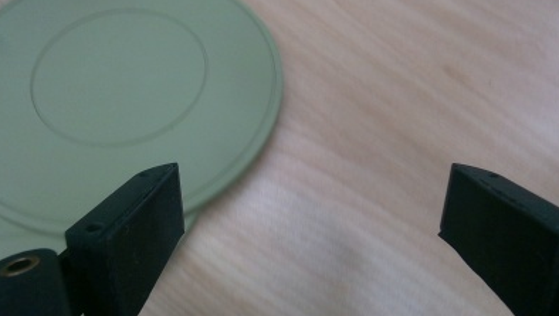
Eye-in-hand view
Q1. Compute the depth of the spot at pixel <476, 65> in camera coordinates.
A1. 19.3 cm.

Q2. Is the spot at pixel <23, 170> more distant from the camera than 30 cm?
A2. nope

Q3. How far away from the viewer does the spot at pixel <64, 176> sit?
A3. It's roughly 13.8 cm from the lens.

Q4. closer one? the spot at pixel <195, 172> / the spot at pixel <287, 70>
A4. The spot at pixel <195, 172> is closer to the camera.

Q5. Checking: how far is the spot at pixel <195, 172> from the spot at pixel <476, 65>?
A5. About 18.4 cm apart.

